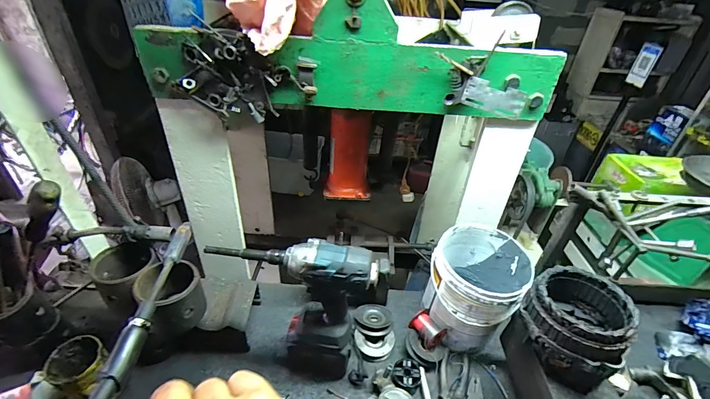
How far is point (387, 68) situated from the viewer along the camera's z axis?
0.620 metres

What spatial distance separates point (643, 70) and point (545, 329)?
1.509 m

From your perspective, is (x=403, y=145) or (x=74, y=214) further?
(x=403, y=145)

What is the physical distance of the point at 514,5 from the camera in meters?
0.699

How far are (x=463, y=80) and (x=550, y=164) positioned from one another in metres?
1.006

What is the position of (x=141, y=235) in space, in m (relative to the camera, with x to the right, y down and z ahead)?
(-0.346, 0.058, 0.552)

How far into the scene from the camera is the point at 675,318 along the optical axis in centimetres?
78.5

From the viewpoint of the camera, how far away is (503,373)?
66.6 cm

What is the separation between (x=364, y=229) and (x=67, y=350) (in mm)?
1071

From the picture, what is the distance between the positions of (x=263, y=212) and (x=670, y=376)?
3.666 ft

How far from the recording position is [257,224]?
124.6 centimetres

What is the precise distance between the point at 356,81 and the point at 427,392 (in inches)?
22.95

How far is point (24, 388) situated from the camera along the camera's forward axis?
0.565m

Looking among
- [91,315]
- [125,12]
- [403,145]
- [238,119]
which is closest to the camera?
[91,315]

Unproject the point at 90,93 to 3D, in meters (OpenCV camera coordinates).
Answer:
(-1.323, -0.529, 1.710)

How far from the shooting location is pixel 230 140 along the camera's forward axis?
39.10 inches

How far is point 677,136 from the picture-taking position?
1292 mm

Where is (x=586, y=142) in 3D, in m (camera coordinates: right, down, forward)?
(1.182, -0.293, 1.762)

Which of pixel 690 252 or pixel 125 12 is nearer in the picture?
pixel 690 252

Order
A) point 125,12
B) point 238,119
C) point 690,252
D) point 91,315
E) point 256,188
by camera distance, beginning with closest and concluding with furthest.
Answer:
1. point 690,252
2. point 91,315
3. point 238,119
4. point 256,188
5. point 125,12

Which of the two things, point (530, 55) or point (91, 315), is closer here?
point (530, 55)

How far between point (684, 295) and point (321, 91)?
96.3 cm

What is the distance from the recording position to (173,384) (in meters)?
0.219
